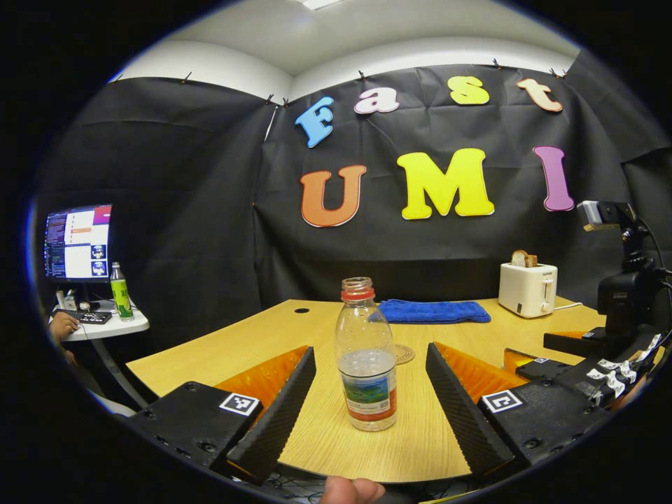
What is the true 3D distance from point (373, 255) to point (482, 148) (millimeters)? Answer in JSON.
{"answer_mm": 596}
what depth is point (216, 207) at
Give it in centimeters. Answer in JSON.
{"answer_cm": 77.4}
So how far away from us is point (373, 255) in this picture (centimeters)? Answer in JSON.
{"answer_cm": 72.9}
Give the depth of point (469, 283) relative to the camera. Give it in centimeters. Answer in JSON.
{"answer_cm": 62.1}
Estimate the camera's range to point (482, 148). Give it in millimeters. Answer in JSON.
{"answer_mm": 583}
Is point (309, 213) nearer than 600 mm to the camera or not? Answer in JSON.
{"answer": false}
